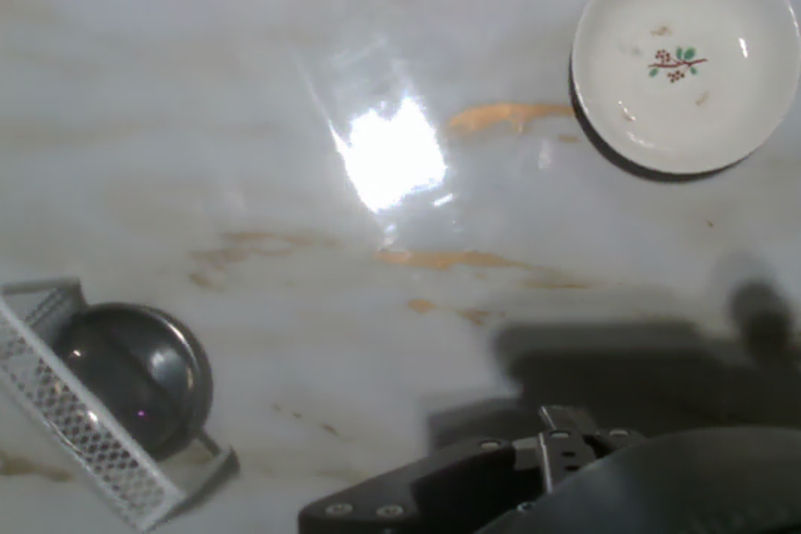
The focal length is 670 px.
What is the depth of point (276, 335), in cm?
33.0
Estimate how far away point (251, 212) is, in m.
0.327
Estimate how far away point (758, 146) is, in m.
0.324
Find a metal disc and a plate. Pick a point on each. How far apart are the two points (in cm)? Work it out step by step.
Metal disc: pixel (134, 377), depth ≈ 32.6 cm
Plate: pixel (687, 77), depth ≈ 31.5 cm
Offset across the image ≈ 30.0 cm
Depth offset = 32.6 - 31.5 = 1.1 cm
Total distance = √(offset across the image² + depth offset²) = √(30.0² + 1.1²) = 30.0 cm
